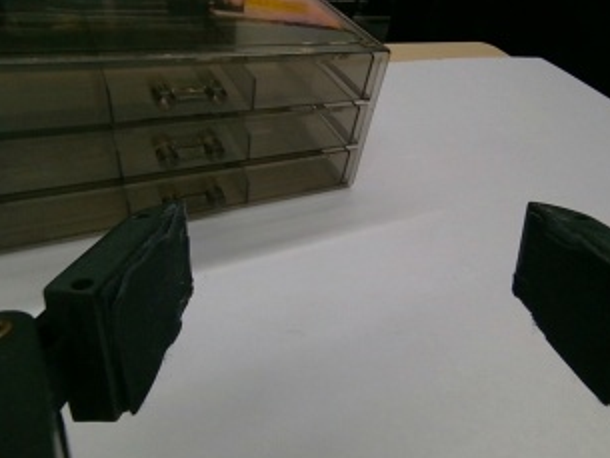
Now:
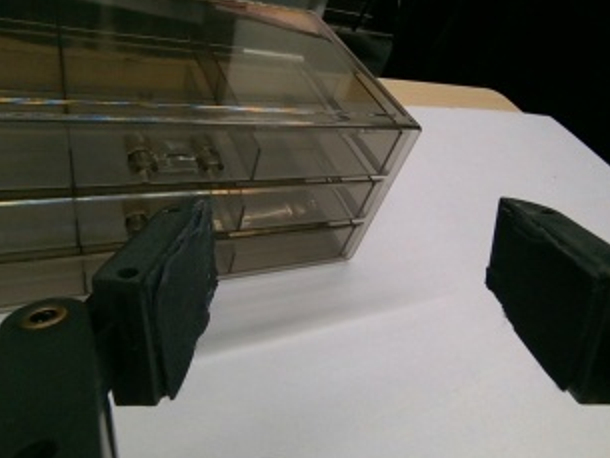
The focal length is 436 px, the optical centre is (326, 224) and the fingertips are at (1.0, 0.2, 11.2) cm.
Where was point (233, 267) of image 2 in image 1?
[249, 196]
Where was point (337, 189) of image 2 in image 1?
[324, 115]
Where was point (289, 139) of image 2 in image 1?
[276, 68]
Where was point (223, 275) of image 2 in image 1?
[242, 204]
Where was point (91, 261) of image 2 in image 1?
[132, 190]
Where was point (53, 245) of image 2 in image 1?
[101, 177]
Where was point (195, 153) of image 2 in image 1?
[202, 84]
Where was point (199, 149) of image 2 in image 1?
[205, 81]
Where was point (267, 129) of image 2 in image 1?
[256, 60]
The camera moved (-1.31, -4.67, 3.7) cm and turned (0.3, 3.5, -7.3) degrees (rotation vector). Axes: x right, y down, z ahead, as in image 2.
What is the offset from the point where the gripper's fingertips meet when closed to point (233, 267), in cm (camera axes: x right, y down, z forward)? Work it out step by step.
Same point in image 1: (249, 196)
Lens distortion: small
With the camera's turn undone = (249, 196) rotated by (-0.3, -3.5, 7.3) degrees = (225, 187)
Disparity in y = 187 - 267 = -80 px
Pixels from centre = 187 - 224 = -37 px
Depth = (focal length * move down - pixels from centre * move ahead) / disparity = (436 * (-4.67) - (-37) * 3.7) / (-80) = (-2036.12 - (-136.9)) / (-80) = -1899.22 / (-80) = 23.7 cm
Right of the camera = (x - centre x) * depth / focal length = (233 - 326) * 23.7 / 436 = -5.1 cm
Down from the camera = (y - centre y) * depth / focal length = (267 - 224) * 23.7 / 436 = 2.3 cm
From the fingertips = (right, down, depth) - fingertips = (-5.1, 2.3, 23.7) - (1.0, 0.2, 11.2) = (-6.1, 2.1, 12.5) cm
Between the fingers? no
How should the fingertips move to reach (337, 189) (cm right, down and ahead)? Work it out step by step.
Same point in image 1: (324, 115)
Lens distortion: small
With the camera's turn undone = (324, 115) rotated by (-0.3, -3.5, 7.3) degrees = (311, 116)
Disparity in y = 116 - 189 = -73 px
Pixels from centre = 116 - 224 = -108 px
Depth = (focal length * move down - pixels from centre * move ahead) / disparity = (436 * (-4.67) - (-108) * 3.7) / (-73) = (-2036.12 - (-399.6)) / (-73) = -1636.52 / (-73) = 22.4 cm
Right of the camera = (x - centre x) * depth / focal length = (337 - 326) * 22.4 / 436 = 0.6 cm
Down from the camera = (y - centre y) * depth / focal length = (189 - 224) * 22.4 / 436 = -1.8 cm
From the fingertips = (right, down, depth) - fingertips = (0.6, -1.8, 22.4) - (1.0, 0.2, 11.2) = (-0.4, -2.0, 11.2) cm
Between the fingers? no
